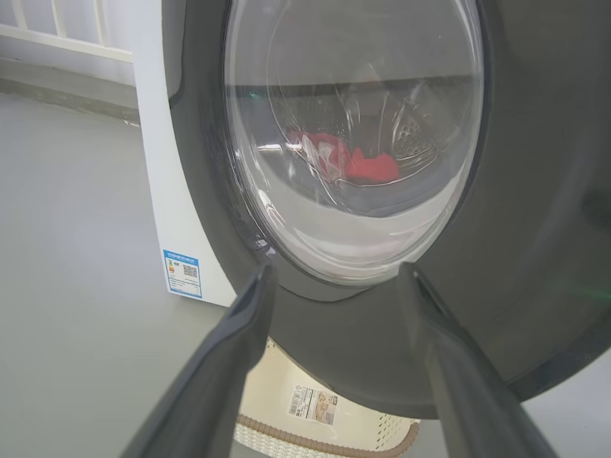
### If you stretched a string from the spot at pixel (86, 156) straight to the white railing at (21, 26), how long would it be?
In the real scene, the spot at pixel (86, 156) and the white railing at (21, 26) are separated by 454 mm, point to point.

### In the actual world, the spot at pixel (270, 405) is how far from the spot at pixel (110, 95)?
The spot at pixel (110, 95) lies at a distance from the spot at pixel (270, 405) of about 1097 mm.

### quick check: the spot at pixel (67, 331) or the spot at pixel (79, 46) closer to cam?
Comparing the spot at pixel (67, 331) and the spot at pixel (79, 46), the smaller distance from the camera belongs to the spot at pixel (67, 331).

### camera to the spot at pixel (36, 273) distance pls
The spot at pixel (36, 273) has a depth from the camera of 681 mm.

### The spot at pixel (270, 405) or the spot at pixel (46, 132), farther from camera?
Of the spot at pixel (270, 405) and the spot at pixel (46, 132), the one with the larger depth is the spot at pixel (46, 132).

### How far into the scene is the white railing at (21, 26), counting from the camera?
Looking through the camera, the white railing at (21, 26) is about 960 mm away.

